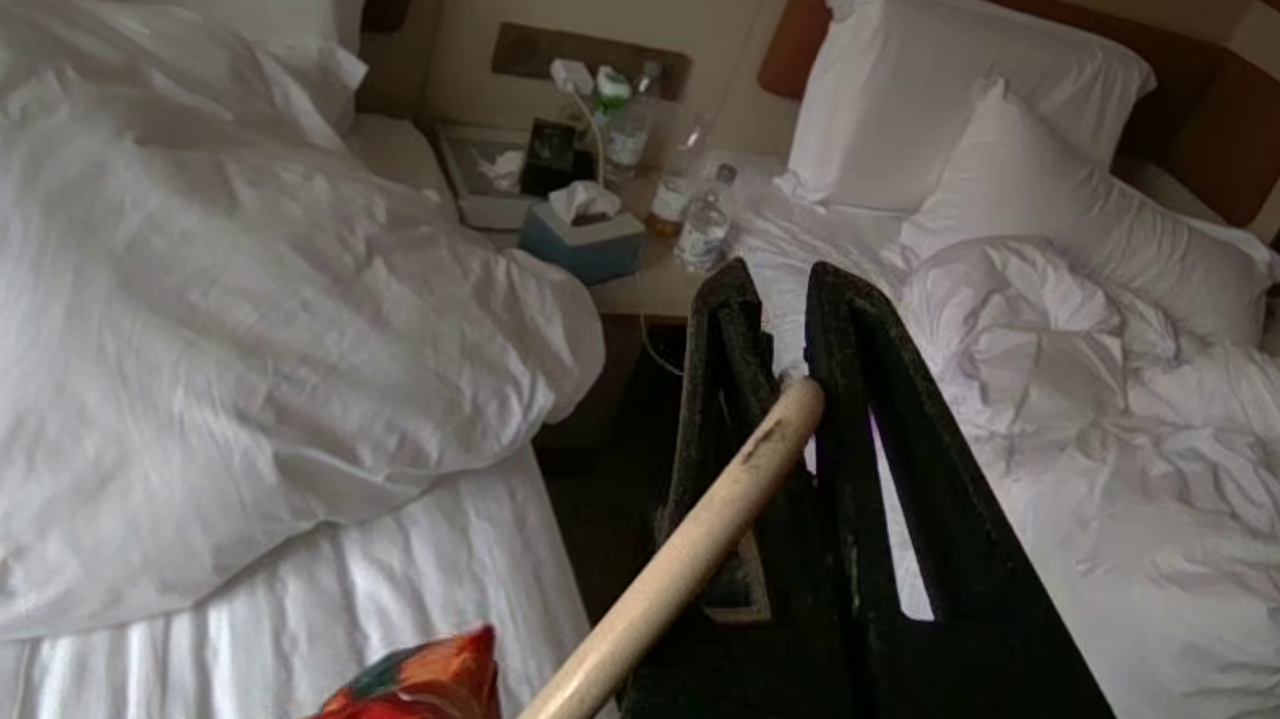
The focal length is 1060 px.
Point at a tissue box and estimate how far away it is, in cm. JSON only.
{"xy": [592, 249], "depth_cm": 158.0}
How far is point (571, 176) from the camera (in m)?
1.734
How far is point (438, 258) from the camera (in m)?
1.084
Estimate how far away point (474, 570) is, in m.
1.041
